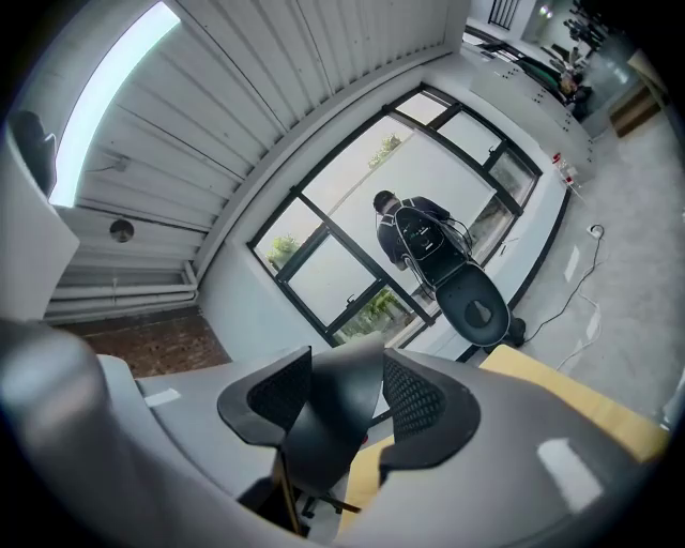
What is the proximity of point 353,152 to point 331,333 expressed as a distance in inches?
85.90

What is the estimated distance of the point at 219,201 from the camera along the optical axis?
4.890 feet

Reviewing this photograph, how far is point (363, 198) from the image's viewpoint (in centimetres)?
170.0

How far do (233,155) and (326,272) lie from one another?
157.5 centimetres

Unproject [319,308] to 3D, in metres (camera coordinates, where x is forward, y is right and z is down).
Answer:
(1.747, -0.276, 0.427)

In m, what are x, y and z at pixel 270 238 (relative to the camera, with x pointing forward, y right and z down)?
(1.927, -0.942, -0.409)

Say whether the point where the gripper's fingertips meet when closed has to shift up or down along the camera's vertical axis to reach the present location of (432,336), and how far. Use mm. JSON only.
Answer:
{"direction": "down", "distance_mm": 543}

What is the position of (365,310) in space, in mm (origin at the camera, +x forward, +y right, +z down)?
(1694, 227, 437)

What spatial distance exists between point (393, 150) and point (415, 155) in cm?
27.6

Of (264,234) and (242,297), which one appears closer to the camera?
(242,297)

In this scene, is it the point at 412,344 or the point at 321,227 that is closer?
the point at 412,344

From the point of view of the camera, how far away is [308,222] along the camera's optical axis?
5.941 ft

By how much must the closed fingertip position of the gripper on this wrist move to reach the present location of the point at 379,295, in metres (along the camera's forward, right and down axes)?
(1.558, 0.375, 0.217)

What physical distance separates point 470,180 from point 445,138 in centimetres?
60.2

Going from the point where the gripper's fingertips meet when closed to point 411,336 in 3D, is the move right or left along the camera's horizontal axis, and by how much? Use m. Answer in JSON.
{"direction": "right", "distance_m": 0.697}

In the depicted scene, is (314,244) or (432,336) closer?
(432,336)

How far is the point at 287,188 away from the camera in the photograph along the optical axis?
176.9cm

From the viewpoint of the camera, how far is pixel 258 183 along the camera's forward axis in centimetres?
150.7

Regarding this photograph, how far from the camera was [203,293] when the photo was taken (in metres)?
1.785

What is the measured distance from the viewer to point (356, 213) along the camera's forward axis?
1.706 meters

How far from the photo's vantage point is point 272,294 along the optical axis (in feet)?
5.285

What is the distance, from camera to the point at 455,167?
58.94 inches

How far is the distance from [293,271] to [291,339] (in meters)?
0.750

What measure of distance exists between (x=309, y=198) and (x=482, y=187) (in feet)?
6.822

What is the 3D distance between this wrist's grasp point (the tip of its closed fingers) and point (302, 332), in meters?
1.582
